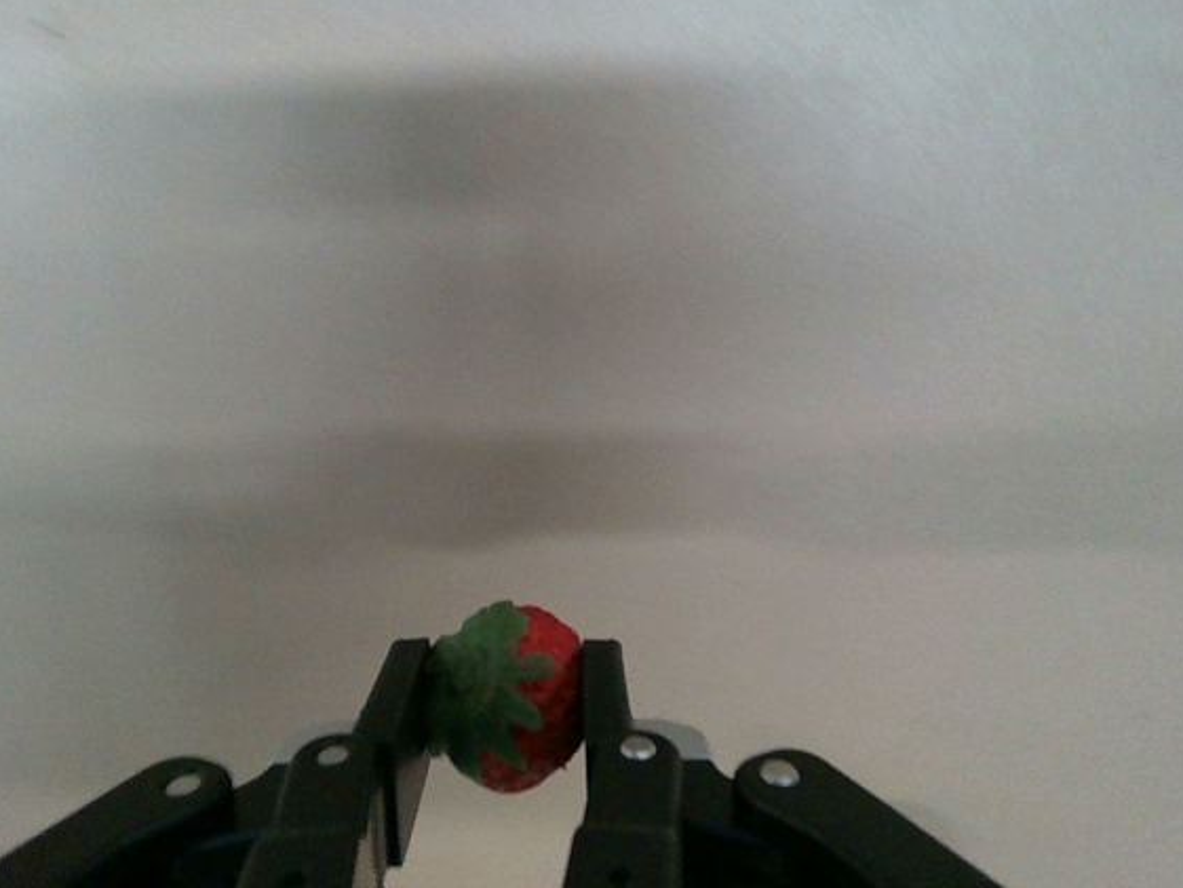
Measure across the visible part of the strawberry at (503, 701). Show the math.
True size ≈ 3.2 cm
Edges: (501, 792), (507, 602)
Size in the image = √((507 - 501)² + (792 - 602)²) = 190 px
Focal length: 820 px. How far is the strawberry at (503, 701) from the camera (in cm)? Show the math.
Distance from the camera = focal length × true size / size in the image = 820 × 3.2 / 190 = 13.8 cm
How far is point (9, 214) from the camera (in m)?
0.236
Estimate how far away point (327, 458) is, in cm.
25.2
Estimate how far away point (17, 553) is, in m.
0.278
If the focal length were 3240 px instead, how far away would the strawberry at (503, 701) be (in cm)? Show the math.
Distance from the camera = focal length × true size / size in the image = 3240 × 3.2 / 190 = 54.6 cm
